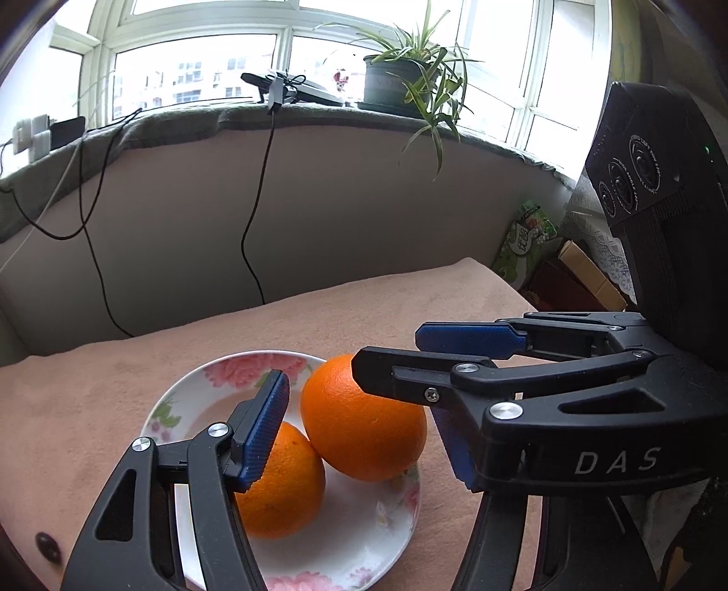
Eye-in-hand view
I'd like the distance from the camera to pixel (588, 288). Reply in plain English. Roughly 55.4 cm from the viewpoint.
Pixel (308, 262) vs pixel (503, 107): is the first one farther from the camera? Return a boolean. false
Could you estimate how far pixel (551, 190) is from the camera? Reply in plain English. 69.7 cm.
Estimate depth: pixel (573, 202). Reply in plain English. The depth is 77.1 cm.
